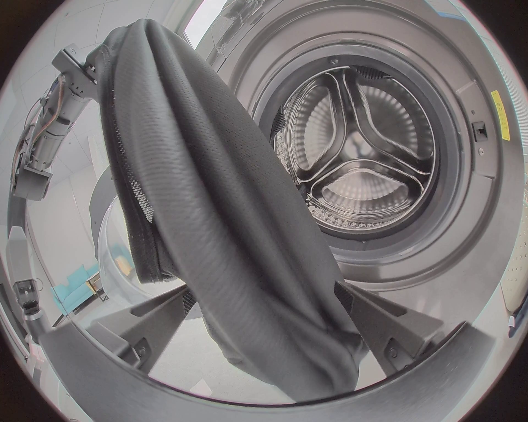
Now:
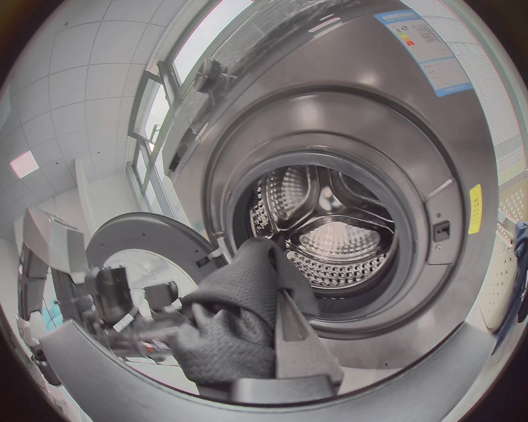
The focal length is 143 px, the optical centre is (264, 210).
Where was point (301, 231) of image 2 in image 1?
[324, 181]
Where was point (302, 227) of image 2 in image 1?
[326, 176]
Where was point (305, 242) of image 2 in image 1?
[328, 196]
